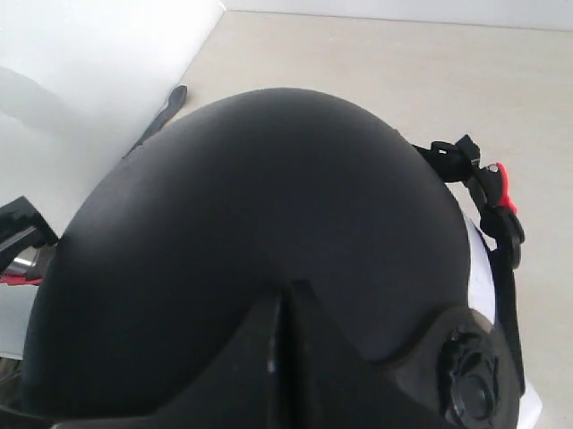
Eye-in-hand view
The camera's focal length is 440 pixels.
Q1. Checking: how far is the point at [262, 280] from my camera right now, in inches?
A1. 4.7 inches.

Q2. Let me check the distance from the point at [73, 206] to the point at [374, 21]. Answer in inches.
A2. 27.1 inches.

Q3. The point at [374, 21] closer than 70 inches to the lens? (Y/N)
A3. Y.

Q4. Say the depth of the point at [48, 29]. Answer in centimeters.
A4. 80.0 centimeters.

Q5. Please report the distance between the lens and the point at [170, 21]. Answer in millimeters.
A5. 950 millimeters.

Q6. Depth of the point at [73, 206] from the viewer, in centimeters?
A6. 92.4 centimeters.

